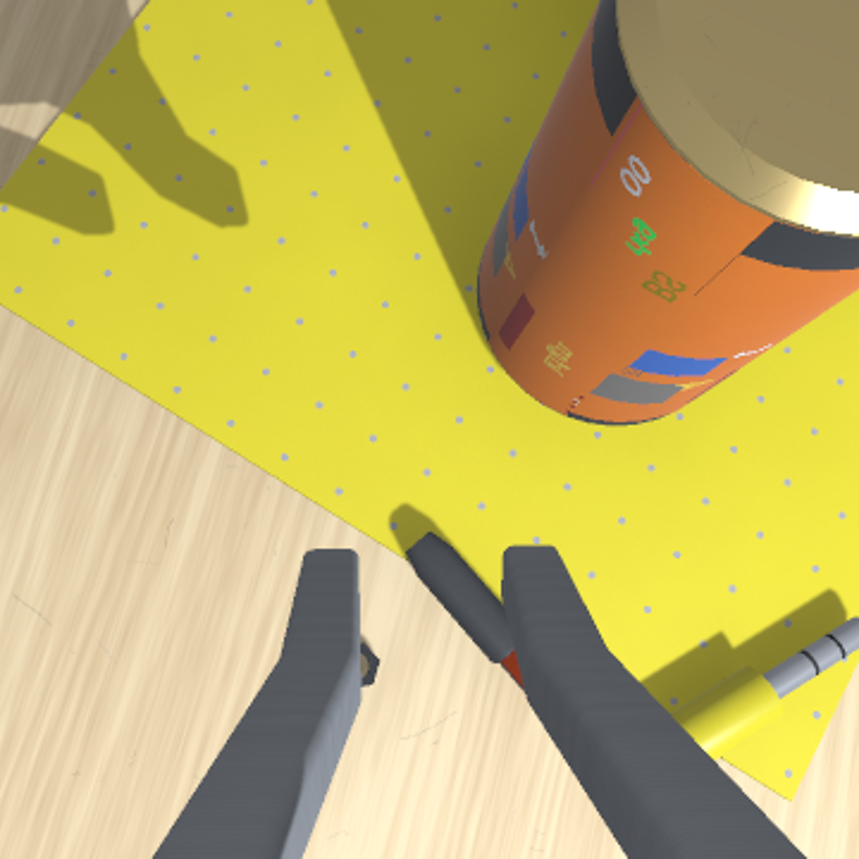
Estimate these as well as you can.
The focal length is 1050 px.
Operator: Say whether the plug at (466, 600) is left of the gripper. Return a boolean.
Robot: false
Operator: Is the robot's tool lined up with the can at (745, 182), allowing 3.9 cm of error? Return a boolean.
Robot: false
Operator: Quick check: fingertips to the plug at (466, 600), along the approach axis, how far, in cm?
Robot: approximately 7.0 cm
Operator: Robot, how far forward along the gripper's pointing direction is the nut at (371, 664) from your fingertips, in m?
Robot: approximately 0.067 m
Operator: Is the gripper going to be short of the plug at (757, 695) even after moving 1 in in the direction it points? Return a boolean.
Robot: true
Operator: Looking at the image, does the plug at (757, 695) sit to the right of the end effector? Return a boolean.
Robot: true
